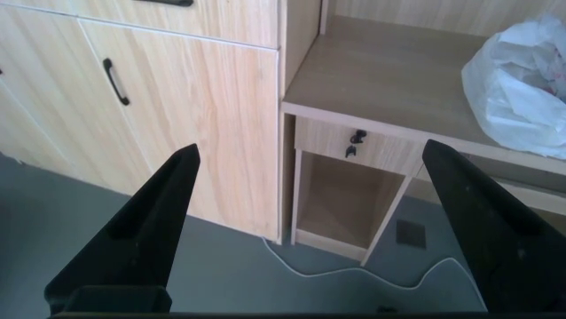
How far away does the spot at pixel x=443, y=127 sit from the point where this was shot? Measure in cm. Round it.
54 centimeters

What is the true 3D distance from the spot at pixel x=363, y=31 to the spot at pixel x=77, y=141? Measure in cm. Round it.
92 centimeters

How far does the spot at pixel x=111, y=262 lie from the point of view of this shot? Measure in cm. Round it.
7 centimeters

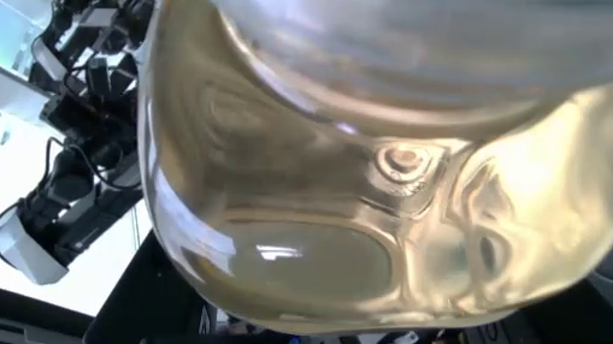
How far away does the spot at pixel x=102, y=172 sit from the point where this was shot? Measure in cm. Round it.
63 centimeters

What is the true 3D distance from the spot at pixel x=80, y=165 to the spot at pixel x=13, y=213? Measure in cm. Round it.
16 centimeters

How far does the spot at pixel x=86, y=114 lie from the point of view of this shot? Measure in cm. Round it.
59 centimeters

